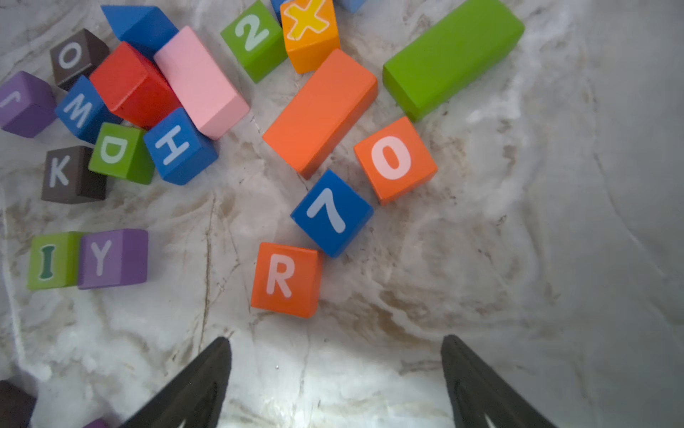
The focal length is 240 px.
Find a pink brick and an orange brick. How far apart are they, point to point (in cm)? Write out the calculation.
Pink brick: pixel (200, 81), depth ≈ 13.6 cm
Orange brick: pixel (319, 111), depth ≈ 12.1 cm
Offset across the image ≈ 7.2 cm
Depth offset = 13.6 - 12.1 = 1.5 cm
Straight-line distance = √(offset across the image² + depth offset²) = √(7.2² + 1.5²) = 7.4 cm
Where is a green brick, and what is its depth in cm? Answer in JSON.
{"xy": [451, 56], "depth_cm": 11.3}
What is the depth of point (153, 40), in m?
0.14
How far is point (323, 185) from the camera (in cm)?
11.5
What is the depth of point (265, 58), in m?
0.14
